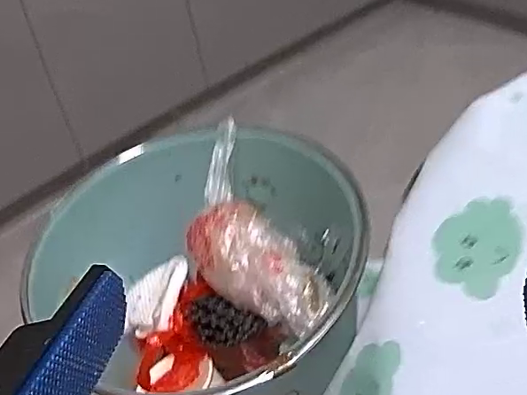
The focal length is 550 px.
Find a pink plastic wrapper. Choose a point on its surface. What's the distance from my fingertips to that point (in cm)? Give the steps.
Where the fingertips would meet: pixel (324, 270), depth ≈ 12.9 cm
Pink plastic wrapper: pixel (254, 266), depth ≈ 31.9 cm
Ahead = object depth − fingertip depth = 31.9 − 12.9 = 19.0 cm
Right of the fingertips ≈ -4.0 cm
Down from the fingertips ≈ 5.1 cm
Total distance = √(ahead² + right² + down²) = √(19.0² + (-4.0)² + 5.1²) = 20.1 cm
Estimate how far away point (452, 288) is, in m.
0.243
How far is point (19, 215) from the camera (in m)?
1.191
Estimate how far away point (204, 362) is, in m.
0.340
